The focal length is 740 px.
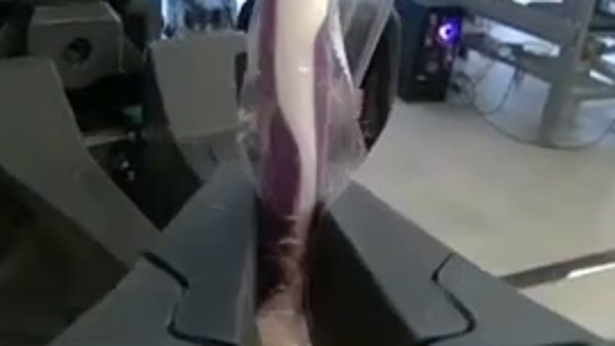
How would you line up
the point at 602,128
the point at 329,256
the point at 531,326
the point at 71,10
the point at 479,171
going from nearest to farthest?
the point at 531,326
the point at 329,256
the point at 71,10
the point at 479,171
the point at 602,128

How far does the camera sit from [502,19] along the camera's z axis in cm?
332.8

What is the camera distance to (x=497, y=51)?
3.487 metres

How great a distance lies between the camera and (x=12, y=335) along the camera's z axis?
0.146 metres

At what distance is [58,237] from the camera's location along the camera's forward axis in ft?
0.430

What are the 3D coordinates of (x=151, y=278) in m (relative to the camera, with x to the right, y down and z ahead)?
(-0.015, 0.010, 0.071)

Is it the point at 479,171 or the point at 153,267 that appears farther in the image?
the point at 479,171

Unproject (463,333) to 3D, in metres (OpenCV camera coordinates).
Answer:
(0.012, 0.013, 0.064)

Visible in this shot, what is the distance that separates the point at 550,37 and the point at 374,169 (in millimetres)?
1044

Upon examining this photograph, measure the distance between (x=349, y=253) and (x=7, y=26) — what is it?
11.8 cm

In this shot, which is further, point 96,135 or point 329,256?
point 96,135

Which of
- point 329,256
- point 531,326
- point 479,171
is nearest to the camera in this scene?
point 531,326

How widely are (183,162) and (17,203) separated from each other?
0.033 m

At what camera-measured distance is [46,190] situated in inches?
5.02

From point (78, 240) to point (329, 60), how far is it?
0.061 metres

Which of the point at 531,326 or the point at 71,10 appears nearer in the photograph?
the point at 531,326

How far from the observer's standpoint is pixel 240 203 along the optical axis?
0.091 metres

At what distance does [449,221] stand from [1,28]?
7.976 feet

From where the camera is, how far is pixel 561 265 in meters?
2.383

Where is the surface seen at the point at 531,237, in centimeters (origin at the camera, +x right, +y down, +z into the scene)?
(70.7, 19.8, 252.2)

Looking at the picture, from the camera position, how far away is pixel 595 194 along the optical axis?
2889 mm

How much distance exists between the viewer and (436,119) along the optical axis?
11.037 feet
